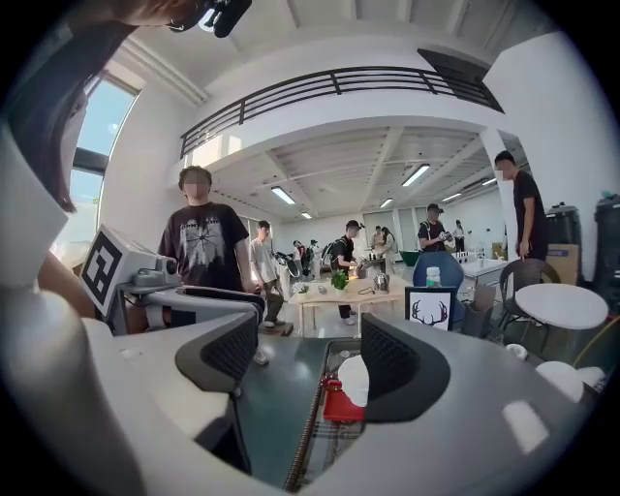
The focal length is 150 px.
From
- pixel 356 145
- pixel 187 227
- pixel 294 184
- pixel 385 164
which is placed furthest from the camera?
pixel 294 184

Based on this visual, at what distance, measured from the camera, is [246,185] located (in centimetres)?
314.6

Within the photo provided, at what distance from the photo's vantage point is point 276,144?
1.652 meters

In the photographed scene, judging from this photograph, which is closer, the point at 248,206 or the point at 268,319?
the point at 268,319

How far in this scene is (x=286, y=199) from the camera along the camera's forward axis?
3.587 m

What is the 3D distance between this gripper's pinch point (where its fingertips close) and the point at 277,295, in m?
2.180

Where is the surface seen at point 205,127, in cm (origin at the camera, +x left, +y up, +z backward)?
(195.9, 224.5, -201.0)

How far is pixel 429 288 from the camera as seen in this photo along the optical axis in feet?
1.144

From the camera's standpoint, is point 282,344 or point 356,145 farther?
point 356,145

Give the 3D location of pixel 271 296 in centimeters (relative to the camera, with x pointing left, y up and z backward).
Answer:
(54.9, -78.8, -210.2)

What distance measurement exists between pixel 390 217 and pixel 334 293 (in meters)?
4.643

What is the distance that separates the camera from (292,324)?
87.43 inches

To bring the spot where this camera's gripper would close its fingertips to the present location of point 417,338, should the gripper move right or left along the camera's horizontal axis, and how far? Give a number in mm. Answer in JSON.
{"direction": "right", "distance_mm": 52}

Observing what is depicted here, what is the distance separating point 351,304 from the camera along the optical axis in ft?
4.423

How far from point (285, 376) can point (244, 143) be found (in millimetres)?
2562

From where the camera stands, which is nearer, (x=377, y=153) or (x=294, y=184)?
(x=377, y=153)

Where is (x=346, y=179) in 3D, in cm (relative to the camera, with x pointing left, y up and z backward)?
(-94.6, 161.5, -341.4)

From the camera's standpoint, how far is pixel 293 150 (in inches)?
85.47

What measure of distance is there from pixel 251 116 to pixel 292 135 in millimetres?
1003

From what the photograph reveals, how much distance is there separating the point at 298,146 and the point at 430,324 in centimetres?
257.6

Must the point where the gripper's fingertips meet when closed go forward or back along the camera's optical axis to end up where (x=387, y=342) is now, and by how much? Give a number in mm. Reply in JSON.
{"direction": "back", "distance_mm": 47}

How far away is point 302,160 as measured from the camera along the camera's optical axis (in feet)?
8.124

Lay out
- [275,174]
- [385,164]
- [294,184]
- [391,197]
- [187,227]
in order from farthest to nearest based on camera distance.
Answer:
[391,197] → [294,184] → [275,174] → [385,164] → [187,227]

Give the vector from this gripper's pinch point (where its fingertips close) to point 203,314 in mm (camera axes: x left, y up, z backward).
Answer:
(69, 2, 18)

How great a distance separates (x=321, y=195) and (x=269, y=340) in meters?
3.931

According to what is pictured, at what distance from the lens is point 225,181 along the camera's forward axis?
2834 mm

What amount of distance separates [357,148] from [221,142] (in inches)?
86.47
